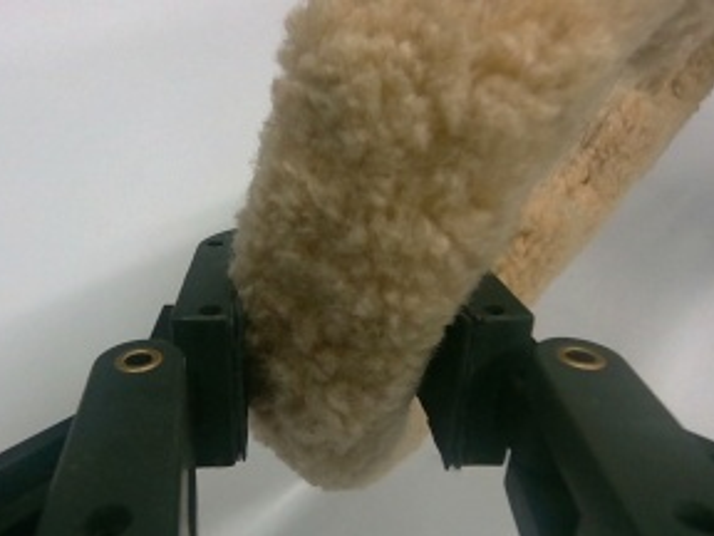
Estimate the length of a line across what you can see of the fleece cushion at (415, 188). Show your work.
Actual size ≈ 3.8 cm
Edges: (274, 98), (504, 245)
Size in the image = √((504 - 274)² + (245 - 98)²) = 273 px
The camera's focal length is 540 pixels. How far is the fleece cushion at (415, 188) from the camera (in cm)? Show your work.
Depth = focal length · actual size / size in the image = 540 · 3.8 / 273 = 7.5 cm
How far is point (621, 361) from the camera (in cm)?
7.5
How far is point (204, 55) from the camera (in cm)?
28.9
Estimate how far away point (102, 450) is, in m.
0.06
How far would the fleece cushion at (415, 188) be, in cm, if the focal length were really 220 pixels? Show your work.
Depth = focal length · actual size / size in the image = 220 · 3.8 / 273 = 3.1 cm
